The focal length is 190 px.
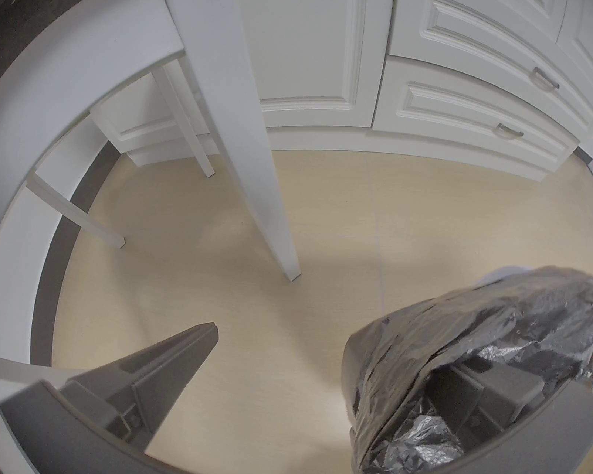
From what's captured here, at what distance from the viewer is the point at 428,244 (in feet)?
1.183

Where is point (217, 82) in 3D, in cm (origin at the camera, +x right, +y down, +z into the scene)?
(-3.3, -6.3, 6.1)

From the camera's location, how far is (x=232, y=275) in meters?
0.370

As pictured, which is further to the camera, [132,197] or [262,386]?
[132,197]

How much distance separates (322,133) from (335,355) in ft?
1.610

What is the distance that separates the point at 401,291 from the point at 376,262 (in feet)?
0.246

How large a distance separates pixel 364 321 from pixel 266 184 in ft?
0.987

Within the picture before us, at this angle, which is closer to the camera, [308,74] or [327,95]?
[308,74]

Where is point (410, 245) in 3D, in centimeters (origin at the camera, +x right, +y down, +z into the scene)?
(23.8, 1.9, 36.4)

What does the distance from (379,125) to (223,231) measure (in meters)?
0.444

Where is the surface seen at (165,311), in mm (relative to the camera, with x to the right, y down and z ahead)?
(-279, 159, 346)

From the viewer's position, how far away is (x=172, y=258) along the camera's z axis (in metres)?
0.398

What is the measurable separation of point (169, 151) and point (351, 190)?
0.566m

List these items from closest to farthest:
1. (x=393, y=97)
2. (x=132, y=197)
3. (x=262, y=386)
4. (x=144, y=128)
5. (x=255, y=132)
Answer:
(x=255, y=132) < (x=262, y=386) < (x=393, y=97) < (x=144, y=128) < (x=132, y=197)

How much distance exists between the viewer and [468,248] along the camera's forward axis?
0.343m

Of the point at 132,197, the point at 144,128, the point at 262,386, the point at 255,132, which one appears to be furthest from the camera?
the point at 132,197

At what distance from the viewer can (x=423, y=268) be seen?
1.117 feet

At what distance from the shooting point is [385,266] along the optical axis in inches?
13.83

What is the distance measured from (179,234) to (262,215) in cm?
37.9

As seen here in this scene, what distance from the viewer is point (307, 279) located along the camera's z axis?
1.166 ft

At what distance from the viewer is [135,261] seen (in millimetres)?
402

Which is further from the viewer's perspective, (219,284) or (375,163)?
(375,163)

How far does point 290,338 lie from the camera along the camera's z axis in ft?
1.024
